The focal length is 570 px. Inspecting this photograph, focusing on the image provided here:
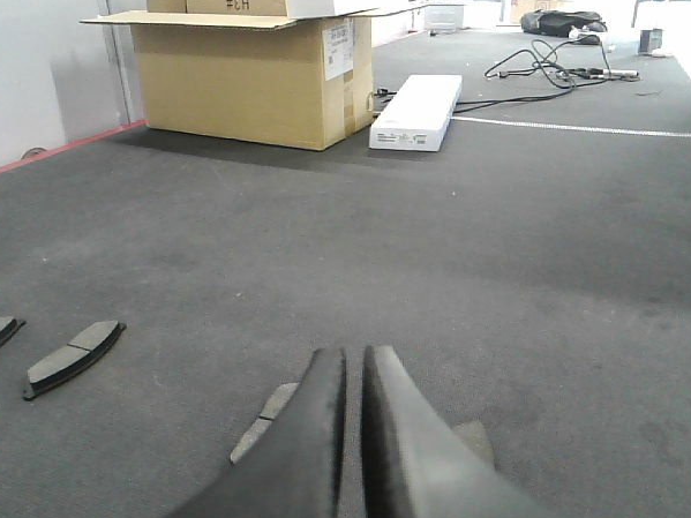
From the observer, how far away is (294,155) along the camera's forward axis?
3.700 feet

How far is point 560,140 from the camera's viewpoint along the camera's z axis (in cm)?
117.8

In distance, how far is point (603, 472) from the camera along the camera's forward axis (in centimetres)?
41.8

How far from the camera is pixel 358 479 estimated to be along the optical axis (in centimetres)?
41.2

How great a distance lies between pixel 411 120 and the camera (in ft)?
3.791

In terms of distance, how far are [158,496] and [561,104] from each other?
1.387 m

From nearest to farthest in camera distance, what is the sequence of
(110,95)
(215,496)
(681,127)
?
(215,496) < (681,127) < (110,95)

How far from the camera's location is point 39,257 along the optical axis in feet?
2.451

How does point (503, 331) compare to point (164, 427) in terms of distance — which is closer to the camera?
point (164, 427)

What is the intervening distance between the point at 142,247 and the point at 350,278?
0.293m

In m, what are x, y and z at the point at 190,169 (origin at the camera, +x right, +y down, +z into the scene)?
(-0.286, -0.167, 1.062)

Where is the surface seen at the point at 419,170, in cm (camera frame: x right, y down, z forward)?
(13.4, -16.1, 102.9)

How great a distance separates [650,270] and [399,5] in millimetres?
787

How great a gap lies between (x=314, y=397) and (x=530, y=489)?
0.360 meters

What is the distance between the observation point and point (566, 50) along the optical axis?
2.373 metres

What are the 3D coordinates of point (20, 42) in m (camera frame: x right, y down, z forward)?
(-0.641, -0.429, 1.132)

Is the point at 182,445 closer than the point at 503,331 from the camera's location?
Yes

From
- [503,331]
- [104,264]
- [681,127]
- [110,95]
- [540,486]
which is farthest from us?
[110,95]

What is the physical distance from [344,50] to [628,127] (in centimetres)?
64.8

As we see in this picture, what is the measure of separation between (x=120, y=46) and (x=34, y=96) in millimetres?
265

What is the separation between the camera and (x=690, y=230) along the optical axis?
30.62 inches

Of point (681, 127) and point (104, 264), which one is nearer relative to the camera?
point (104, 264)

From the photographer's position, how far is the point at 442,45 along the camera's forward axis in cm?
267.6
